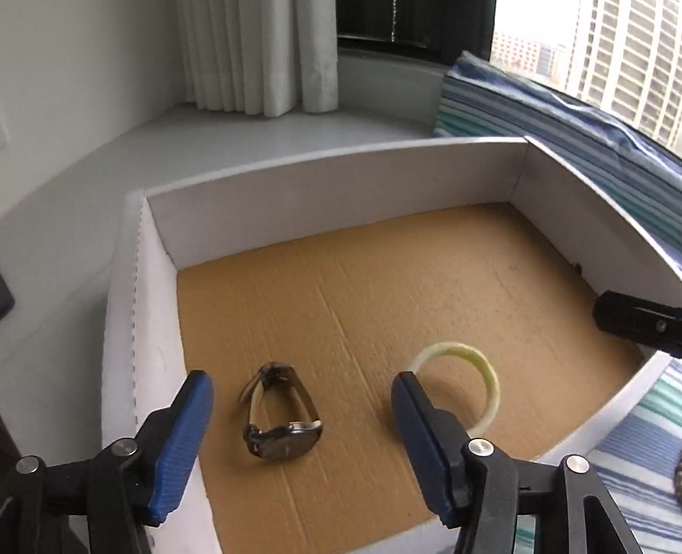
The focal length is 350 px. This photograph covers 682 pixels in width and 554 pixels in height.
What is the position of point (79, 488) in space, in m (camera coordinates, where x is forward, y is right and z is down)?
(0.054, -0.060, 0.050)

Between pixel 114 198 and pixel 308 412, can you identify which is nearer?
pixel 308 412

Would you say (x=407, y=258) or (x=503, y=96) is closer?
(x=407, y=258)

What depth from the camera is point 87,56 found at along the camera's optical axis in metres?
0.45

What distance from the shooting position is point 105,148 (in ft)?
1.84

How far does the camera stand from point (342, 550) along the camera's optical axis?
16.9cm

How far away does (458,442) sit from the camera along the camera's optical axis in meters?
0.08

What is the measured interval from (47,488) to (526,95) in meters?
0.72

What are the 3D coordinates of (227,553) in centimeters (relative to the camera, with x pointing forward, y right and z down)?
(16.1, -6.5, 17.2)

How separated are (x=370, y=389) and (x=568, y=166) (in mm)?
342

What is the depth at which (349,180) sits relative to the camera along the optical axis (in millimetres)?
334

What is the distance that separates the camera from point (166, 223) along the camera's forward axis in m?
0.28

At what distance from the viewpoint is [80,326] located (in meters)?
0.28

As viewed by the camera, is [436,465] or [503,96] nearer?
[436,465]

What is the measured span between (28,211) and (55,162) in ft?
0.44

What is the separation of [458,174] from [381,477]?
1.060ft

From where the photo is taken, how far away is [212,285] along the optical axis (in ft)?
1.03
